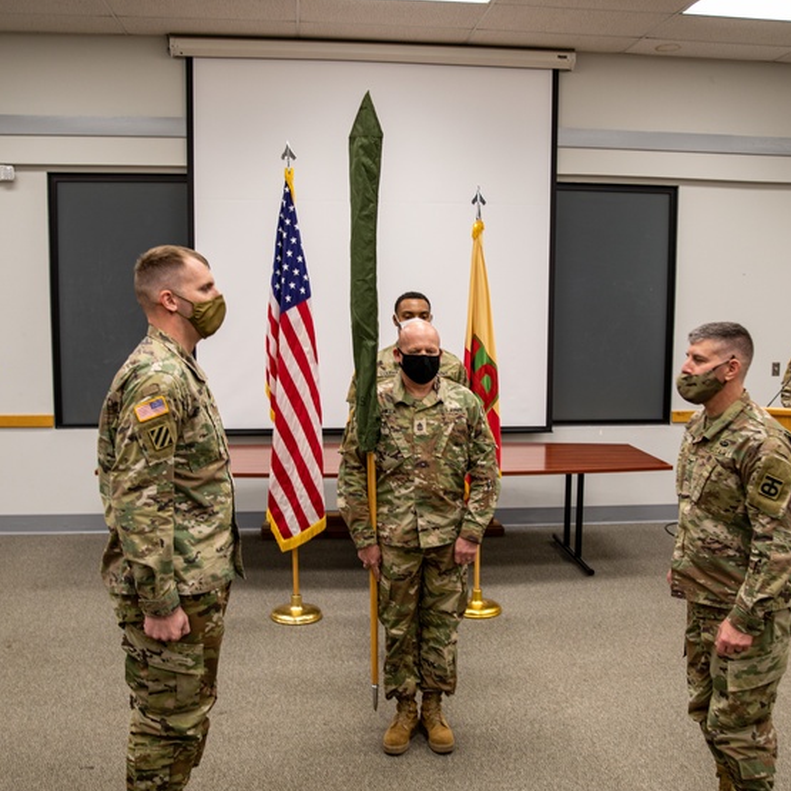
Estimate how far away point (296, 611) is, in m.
4.461
